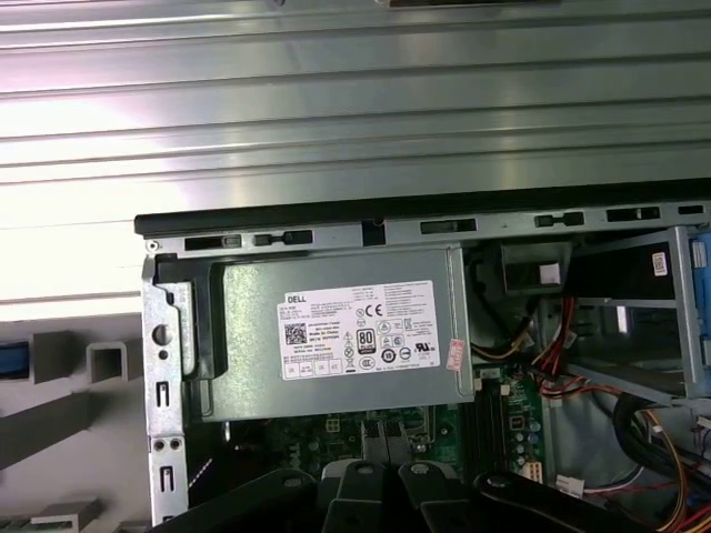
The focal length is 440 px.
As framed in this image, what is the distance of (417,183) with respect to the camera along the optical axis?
0.381 m

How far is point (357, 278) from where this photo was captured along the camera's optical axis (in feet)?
0.712

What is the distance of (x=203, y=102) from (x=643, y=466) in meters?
0.459

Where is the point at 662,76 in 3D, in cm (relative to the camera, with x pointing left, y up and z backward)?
(-27.7, 17.7, -39.1)

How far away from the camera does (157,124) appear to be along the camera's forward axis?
1.245 ft

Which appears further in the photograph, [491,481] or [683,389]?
[683,389]

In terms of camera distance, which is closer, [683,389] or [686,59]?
[683,389]

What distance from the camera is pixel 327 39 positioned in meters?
0.386

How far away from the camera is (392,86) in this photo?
0.385m

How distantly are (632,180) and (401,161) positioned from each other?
20.6 centimetres

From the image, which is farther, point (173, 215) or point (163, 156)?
point (163, 156)

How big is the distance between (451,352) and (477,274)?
0.167 metres

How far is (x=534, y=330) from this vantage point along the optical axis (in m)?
0.346

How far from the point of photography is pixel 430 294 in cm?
21.8

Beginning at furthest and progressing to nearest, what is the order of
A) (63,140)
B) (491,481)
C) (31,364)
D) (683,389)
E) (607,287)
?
(63,140) → (31,364) → (607,287) → (683,389) → (491,481)

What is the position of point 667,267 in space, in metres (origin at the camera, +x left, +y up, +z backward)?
(-0.164, 0.003, -0.229)

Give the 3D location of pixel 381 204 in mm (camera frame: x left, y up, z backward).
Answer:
(-12, 32, -210)

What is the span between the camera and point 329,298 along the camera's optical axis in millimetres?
216

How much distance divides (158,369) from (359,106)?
11.05 inches

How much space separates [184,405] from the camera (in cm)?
20.1

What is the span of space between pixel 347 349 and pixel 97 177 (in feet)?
0.974

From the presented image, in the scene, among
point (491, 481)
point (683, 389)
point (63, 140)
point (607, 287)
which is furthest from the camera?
point (63, 140)

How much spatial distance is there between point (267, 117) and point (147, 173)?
11.5cm
